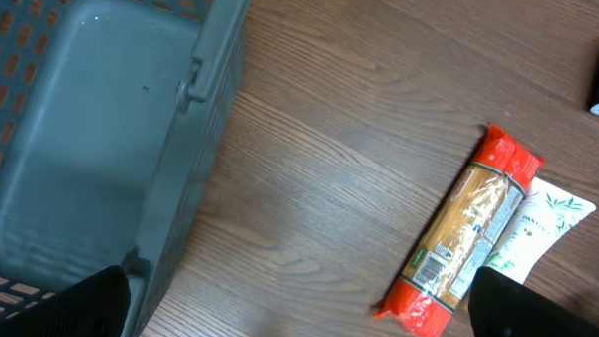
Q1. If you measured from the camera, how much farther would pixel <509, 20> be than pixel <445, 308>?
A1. about 0.073 m

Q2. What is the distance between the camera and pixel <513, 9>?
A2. about 0.473 m

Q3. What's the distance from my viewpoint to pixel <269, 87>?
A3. about 0.441 m

